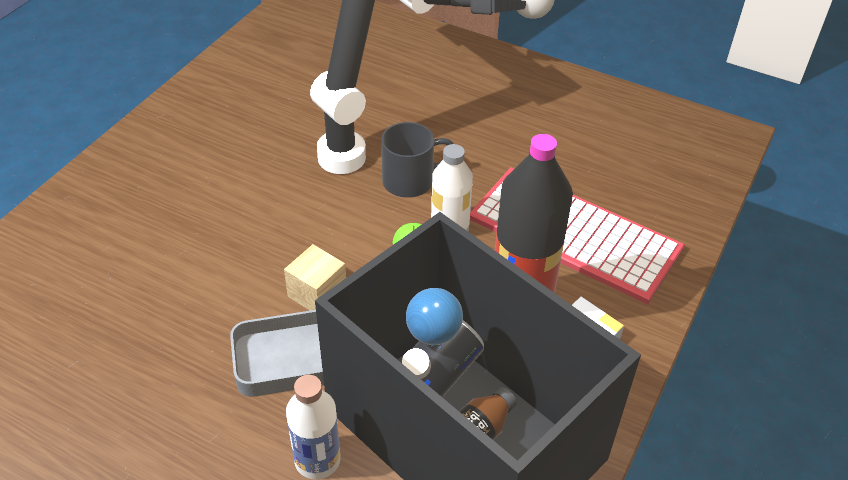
What distance is the bottle at (535, 213) from the camera at? Answer in a sentence.
It's roughly 1109 millimetres from the lens.
What's the depth to the cylinder at (417, 362)? Tell me briefly.
About 1068 millimetres.
What's the camera depth reading for the spot at (48, 394)? Answer in a sentence.
The depth is 1201 millimetres.
Which one is more in the foreground, the spot at (363, 441) or the spot at (560, 471)? Tell me briefly.
Going with the spot at (560, 471).
